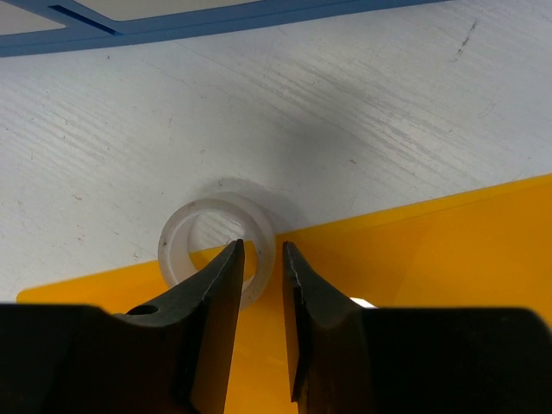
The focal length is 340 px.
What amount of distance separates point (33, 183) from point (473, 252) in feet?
0.688

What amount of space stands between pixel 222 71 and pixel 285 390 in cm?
15.7

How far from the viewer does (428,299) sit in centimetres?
15.2

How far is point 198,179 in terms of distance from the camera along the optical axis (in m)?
0.154

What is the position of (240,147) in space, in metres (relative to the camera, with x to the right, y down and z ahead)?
(-0.016, -0.028, 0.148)

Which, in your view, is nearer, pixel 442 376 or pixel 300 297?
pixel 442 376

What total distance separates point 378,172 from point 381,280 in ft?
0.162

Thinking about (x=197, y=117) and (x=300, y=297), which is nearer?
(x=300, y=297)

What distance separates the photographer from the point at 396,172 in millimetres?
142

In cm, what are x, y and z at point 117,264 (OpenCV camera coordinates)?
(-8.1, 2.7, 17.1)

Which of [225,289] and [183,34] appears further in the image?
[183,34]

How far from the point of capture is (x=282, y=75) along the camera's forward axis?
5.45 inches

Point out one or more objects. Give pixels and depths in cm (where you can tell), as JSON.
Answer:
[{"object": "orange folder", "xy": [431, 259], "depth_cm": 14.8}, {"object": "white tape ring", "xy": [175, 246]}]

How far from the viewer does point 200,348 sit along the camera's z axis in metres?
0.074

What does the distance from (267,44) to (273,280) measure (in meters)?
0.103

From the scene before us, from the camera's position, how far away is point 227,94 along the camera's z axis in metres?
0.143

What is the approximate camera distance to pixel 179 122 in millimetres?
149

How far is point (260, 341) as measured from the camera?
0.169 m
